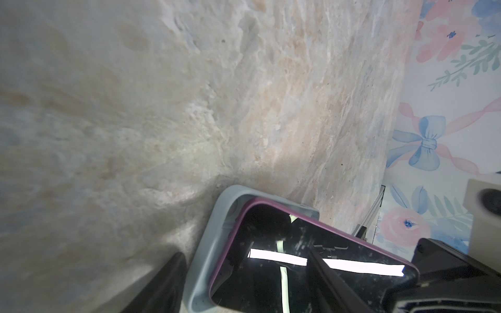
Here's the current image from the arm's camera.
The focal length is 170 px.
<question>Figure out the distance from the fingertips to the purple-edged phone. A rough figure will do. Spell it out.</question>
<answer>twenty-two millimetres</answer>
<question>Gripper-to-pink case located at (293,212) alignment offset, please. A rough figure will do. Spell it out.</question>
<answer>thirty millimetres right, then fourteen millimetres up</answer>
<question>Depth estimate for the pink case, please. A rough figure will do. Spell it out.</question>
<answer>one hundred six millimetres</answer>
